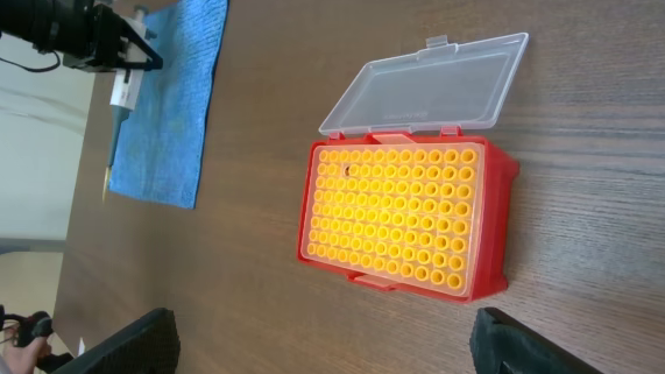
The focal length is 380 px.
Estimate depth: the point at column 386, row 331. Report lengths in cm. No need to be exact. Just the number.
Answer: 28
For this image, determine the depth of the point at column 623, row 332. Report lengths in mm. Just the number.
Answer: 191
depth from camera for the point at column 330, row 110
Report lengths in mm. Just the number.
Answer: 342
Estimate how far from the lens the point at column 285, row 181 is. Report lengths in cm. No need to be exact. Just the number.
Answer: 37
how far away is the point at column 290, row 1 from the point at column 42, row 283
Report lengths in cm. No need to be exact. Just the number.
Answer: 102
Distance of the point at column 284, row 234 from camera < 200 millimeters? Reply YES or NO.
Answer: NO
